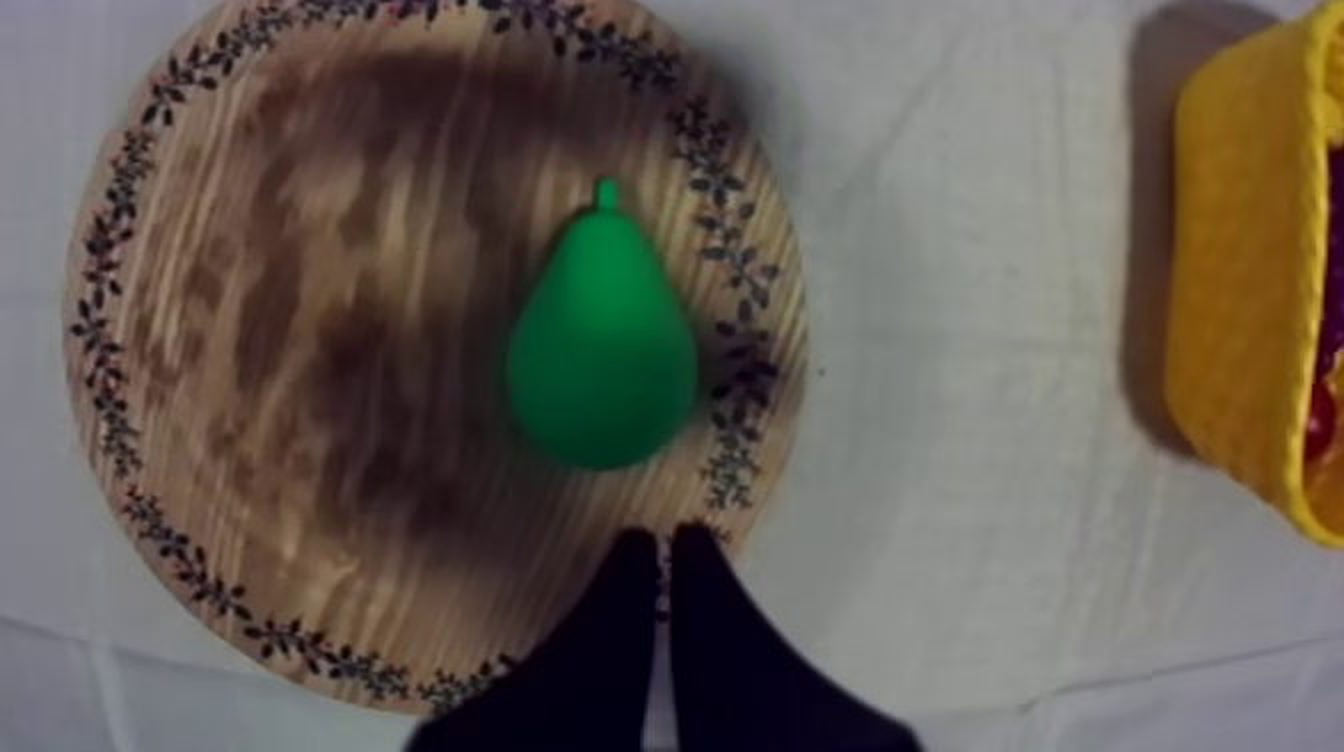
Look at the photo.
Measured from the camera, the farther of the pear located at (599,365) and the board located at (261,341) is the board.
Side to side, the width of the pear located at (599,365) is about 5.6 cm.
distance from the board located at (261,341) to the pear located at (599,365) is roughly 14.3 cm
